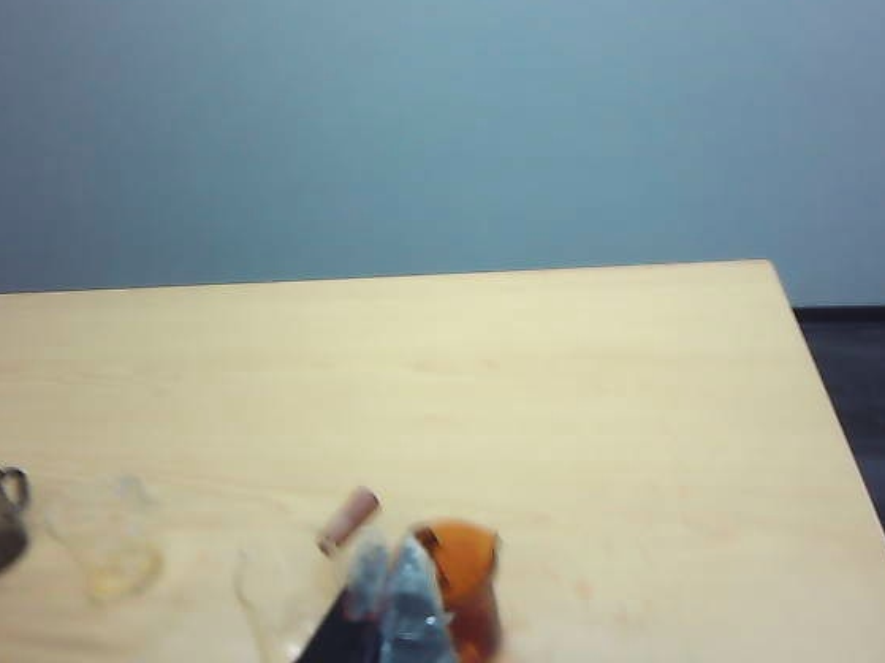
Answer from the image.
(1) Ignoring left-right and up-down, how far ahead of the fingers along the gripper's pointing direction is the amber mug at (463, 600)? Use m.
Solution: 0.168
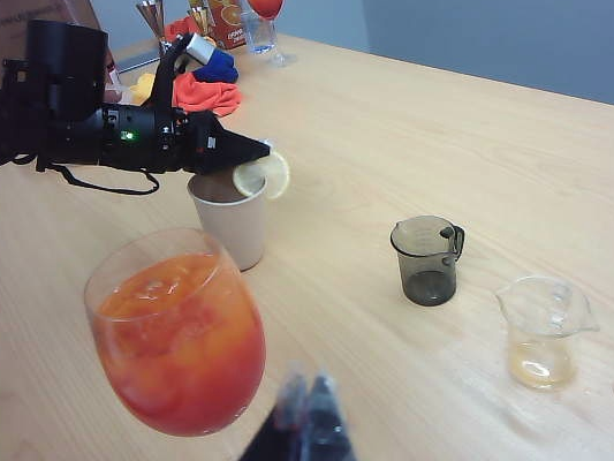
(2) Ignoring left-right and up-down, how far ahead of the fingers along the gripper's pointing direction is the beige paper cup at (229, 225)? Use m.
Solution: 0.353
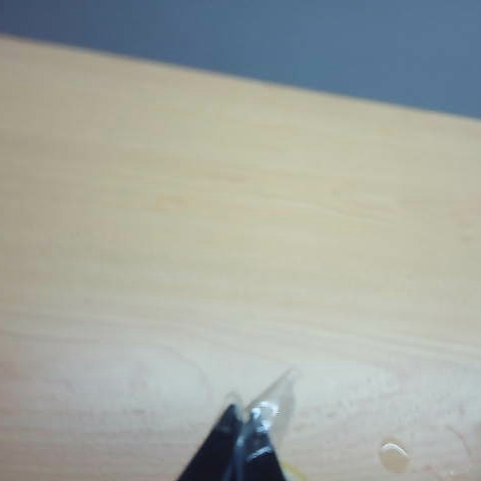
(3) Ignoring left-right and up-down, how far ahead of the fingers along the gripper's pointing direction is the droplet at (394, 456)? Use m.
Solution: 0.104
